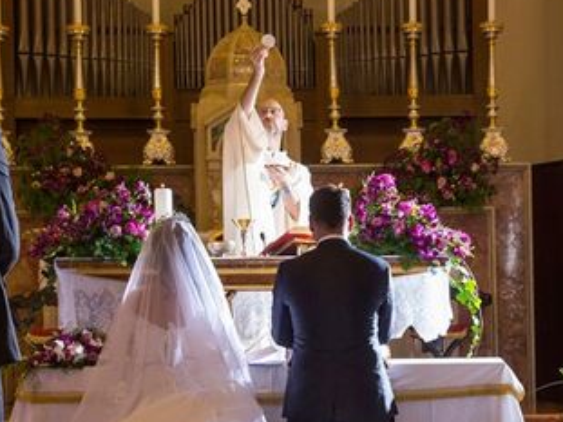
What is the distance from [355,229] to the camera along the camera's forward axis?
379 inches

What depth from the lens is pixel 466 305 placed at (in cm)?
945

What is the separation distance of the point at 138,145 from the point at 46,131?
7.27 feet

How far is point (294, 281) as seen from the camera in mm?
7309

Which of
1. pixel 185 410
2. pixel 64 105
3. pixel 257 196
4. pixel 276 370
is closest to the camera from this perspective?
pixel 185 410

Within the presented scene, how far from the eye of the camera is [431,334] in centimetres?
889

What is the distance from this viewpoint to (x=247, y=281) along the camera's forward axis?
884 centimetres

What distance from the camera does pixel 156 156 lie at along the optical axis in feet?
38.6

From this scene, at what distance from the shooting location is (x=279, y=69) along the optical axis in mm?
11802

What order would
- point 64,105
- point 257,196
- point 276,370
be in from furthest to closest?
point 64,105
point 257,196
point 276,370

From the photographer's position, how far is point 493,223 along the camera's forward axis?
11.4 meters

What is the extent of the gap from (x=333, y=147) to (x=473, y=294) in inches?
111

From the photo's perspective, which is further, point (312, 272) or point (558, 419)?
point (558, 419)

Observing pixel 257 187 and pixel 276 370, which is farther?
pixel 257 187

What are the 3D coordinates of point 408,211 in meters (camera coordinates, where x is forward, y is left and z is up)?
(9.14, -0.70, 0.00)

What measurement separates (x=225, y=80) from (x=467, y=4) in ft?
8.13

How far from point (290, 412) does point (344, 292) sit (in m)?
0.60

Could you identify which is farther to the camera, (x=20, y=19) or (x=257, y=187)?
(x=20, y=19)

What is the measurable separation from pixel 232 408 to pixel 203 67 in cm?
672

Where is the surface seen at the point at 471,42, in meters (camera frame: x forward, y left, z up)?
(13.08, -1.49, 1.32)

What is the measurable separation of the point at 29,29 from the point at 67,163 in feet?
8.10

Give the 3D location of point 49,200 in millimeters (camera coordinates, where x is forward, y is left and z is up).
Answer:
(10731, 1514, 72)

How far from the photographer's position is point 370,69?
13046mm
